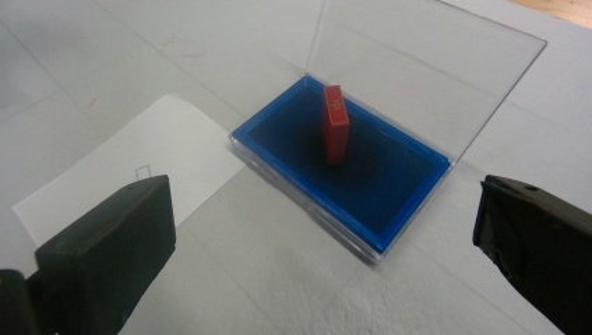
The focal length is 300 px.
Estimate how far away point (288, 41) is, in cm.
30.5
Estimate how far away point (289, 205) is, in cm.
20.9
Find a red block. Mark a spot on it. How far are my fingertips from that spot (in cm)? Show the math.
Where the fingertips would meet: pixel (319, 184), depth: about 11.2 cm
Red block: pixel (335, 120), depth: about 17.3 cm
Ahead = object depth - fingertip depth = 17.3 - 11.2 = 6.1 cm
Right of the fingertips: about 1.4 cm
Down from the fingertips: about -3.3 cm
Total distance = sqrt(ahead^2 + right^2 + down^2) = sqrt(6.1^2 + 1.4^2 + (-3.3)^2) = 7.1 cm
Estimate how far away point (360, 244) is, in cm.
18.5
